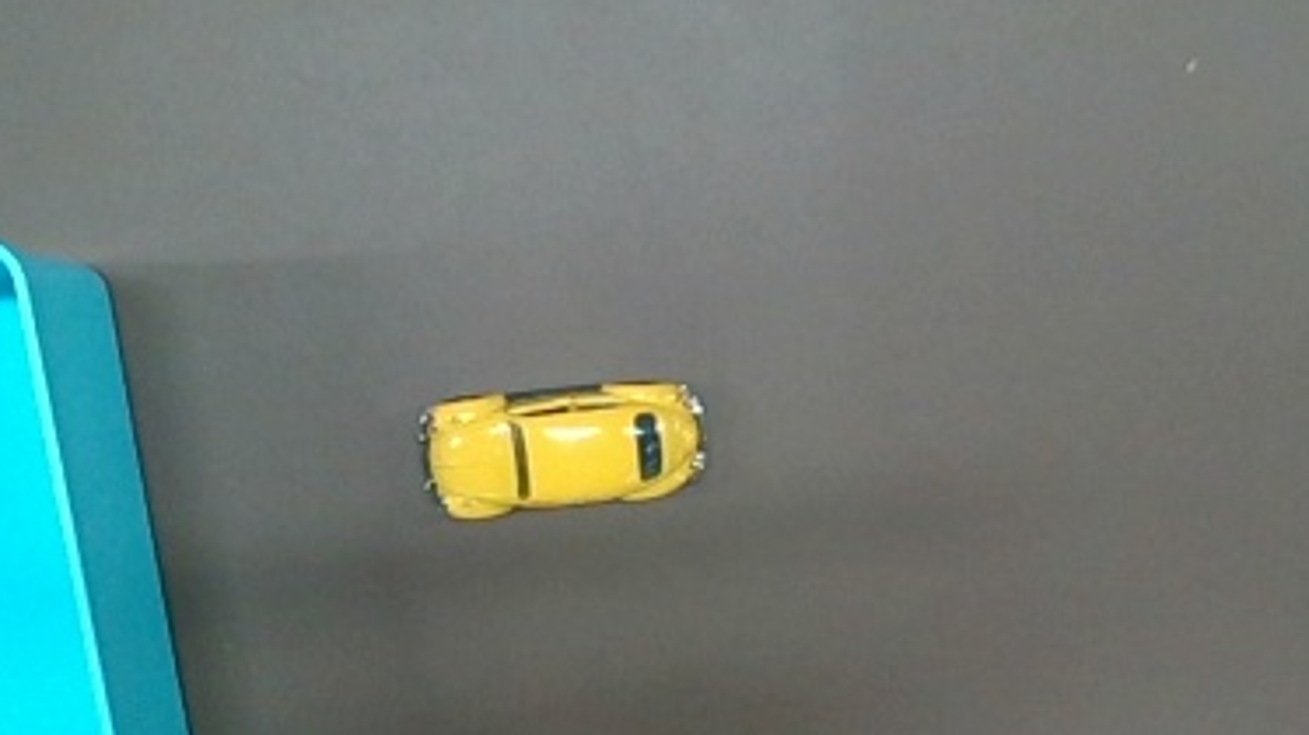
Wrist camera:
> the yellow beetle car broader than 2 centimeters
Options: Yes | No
Yes
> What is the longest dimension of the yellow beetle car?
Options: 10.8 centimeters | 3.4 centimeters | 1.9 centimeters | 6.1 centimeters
10.8 centimeters
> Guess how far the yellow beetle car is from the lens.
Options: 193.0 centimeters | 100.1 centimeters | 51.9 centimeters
51.9 centimeters
